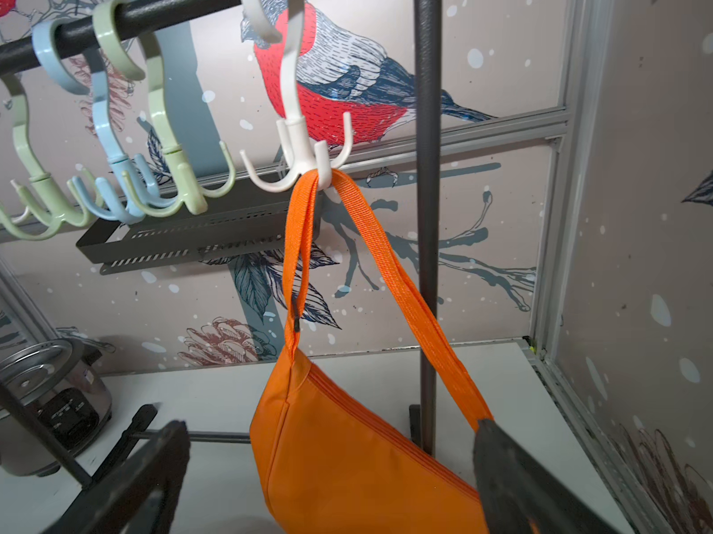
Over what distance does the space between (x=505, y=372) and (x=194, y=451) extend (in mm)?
617

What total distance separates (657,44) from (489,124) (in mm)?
183

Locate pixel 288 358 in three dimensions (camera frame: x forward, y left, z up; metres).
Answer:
(0.266, 0.062, -0.077)

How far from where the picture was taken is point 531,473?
0.07 meters

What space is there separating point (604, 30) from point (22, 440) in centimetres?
108.2

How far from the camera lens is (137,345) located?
2.468ft

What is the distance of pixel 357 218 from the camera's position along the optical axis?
0.720 feet

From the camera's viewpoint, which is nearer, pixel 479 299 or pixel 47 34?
pixel 47 34

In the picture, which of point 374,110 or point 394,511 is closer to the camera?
point 394,511

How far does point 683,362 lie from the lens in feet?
1.19

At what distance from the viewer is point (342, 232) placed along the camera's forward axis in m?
0.62

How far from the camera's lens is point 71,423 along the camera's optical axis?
1.738ft

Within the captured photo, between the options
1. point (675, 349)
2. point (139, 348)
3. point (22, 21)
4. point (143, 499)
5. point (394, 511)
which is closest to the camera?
point (143, 499)

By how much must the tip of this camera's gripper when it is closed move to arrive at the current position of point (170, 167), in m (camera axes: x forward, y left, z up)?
(0.121, 0.134, 0.120)

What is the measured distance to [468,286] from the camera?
0.66 m

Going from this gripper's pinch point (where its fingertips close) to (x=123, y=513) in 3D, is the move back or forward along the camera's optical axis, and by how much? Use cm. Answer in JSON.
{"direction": "back", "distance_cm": 3.2}

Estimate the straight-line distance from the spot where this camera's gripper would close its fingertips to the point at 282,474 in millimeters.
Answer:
251

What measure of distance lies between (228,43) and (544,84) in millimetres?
507

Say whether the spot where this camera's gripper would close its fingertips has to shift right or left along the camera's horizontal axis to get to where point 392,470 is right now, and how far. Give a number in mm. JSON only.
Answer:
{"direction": "right", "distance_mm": 45}

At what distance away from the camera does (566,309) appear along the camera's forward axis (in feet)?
2.01

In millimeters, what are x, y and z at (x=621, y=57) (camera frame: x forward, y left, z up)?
(400, -326, 242)

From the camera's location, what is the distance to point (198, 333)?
735 millimetres

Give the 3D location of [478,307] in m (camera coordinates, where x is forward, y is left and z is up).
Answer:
(0.685, -0.262, -0.082)

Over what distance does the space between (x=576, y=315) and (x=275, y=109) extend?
63.7 centimetres

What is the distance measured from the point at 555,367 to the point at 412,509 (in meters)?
0.49

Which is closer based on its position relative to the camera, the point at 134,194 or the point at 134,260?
the point at 134,194

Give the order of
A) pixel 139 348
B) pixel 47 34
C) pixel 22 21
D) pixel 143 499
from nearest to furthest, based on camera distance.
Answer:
pixel 143 499
pixel 47 34
pixel 22 21
pixel 139 348
